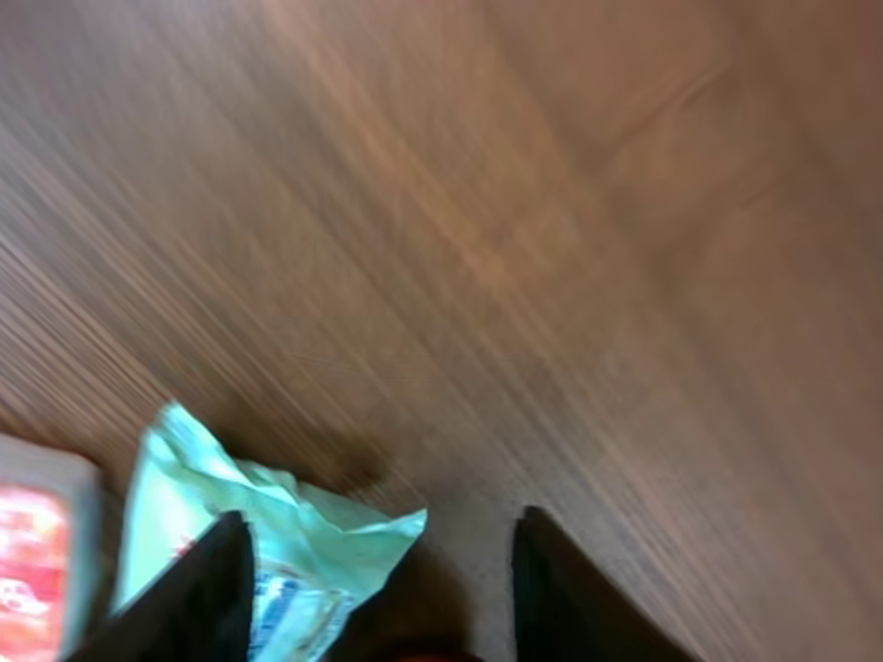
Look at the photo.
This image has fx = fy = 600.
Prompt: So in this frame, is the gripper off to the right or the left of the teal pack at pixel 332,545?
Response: right

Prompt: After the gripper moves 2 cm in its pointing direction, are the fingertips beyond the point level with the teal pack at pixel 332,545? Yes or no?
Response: no

